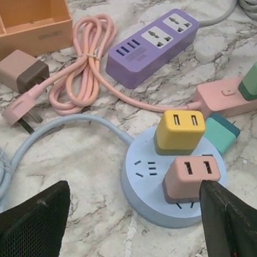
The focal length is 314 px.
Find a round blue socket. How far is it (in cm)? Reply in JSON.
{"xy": [148, 206], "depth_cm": 29.3}
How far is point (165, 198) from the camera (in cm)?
30.0
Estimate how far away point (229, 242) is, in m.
0.099
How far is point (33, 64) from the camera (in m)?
0.356
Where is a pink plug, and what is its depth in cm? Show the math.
Position in the image: (193, 177)
Edges: (163, 180), (220, 178)
Span in the image = √((220 - 163)² + (180 - 178)²) = 57 px
True span ≈ 5.1 cm
Depth = focal length × true span / span in the image = 314 × 5.1 / 57 = 28.1 cm
